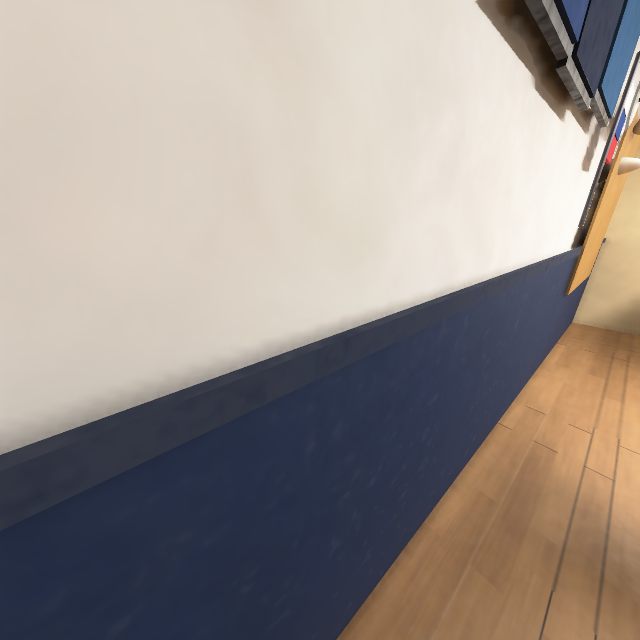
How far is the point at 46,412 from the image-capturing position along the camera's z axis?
273mm

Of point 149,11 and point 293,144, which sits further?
point 293,144

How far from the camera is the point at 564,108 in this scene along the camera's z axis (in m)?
1.08

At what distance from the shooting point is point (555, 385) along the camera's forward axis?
2368 millimetres

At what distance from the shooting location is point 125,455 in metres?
0.27

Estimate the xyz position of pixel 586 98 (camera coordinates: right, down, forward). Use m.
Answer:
(1.100, -0.914, 1.001)

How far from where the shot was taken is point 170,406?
0.929 feet

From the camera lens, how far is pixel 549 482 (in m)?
1.48

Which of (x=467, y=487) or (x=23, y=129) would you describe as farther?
(x=467, y=487)

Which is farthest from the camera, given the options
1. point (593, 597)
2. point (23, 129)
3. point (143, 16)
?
point (593, 597)

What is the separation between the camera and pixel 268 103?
0.33 metres

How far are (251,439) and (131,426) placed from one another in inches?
7.19

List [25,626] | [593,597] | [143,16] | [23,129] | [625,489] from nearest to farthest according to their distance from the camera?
1. [23,129]
2. [143,16]
3. [25,626]
4. [593,597]
5. [625,489]

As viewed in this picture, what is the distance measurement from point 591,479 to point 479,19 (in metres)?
2.32

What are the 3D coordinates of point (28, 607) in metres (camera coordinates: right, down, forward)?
(-0.319, 0.315, 0.266)

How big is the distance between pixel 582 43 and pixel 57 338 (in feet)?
4.98

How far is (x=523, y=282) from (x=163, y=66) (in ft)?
5.11

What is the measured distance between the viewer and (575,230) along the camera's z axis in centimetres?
210.3

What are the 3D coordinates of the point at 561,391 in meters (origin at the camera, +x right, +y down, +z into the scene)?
(2.272, 0.673, 2.282)

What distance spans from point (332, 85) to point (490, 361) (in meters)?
1.36

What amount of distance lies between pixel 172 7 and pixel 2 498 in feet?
1.63

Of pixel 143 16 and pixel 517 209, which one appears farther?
pixel 517 209

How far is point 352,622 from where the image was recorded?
96.6 cm
